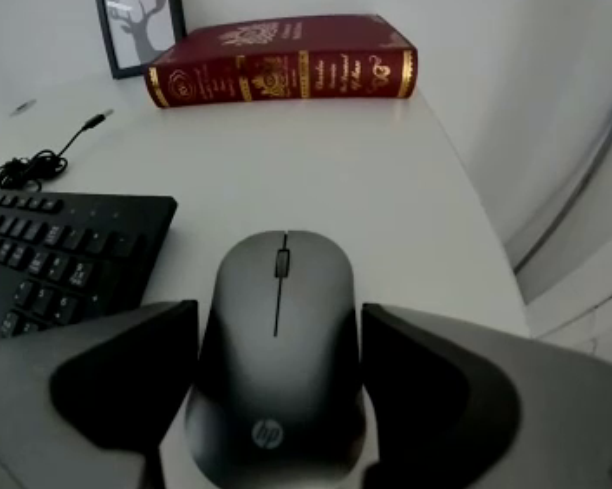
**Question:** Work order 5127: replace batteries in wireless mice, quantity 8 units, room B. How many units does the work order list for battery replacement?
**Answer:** 8 units

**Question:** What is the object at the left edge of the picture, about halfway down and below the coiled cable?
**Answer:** It is a black computer keyboard.

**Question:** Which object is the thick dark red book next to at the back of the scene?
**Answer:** The book is next to a black-framed picture showing a deer-like silhouette.

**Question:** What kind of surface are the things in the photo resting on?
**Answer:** A white tabletop

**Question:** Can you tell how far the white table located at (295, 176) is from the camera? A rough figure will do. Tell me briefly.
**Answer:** 7 in from the camera.

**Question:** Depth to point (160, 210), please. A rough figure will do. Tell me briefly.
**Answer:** Looks like 5 in.

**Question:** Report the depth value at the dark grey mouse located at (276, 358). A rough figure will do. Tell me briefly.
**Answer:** The depth is 3 in.

